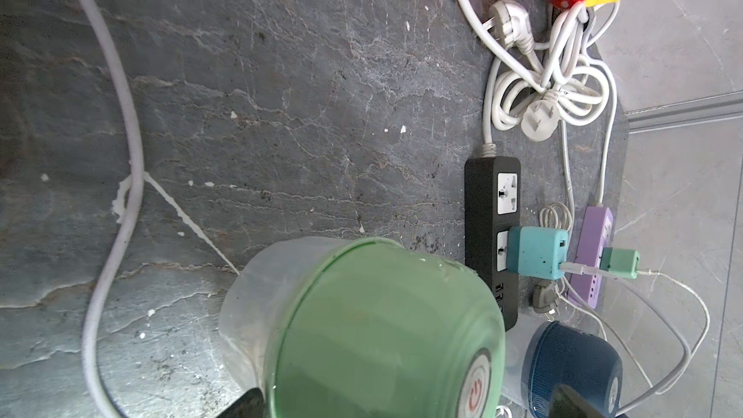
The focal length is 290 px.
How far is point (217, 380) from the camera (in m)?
0.149
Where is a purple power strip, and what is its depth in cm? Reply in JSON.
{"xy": [598, 219], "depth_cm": 47.7}
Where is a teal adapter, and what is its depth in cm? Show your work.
Pixel: (539, 246)
Edge pixels: (534, 276), (539, 227)
Span in pixels = √((539 - 534)² + (276 - 227)²) = 49 px
Actual span ≈ 4.1 cm
Distance from the camera = focal length · actual span / span in pixels = 290 · 4.1 / 49 = 24.3 cm
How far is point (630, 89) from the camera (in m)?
0.604
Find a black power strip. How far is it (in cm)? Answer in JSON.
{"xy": [488, 189], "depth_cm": 25.2}
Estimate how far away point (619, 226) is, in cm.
68.3
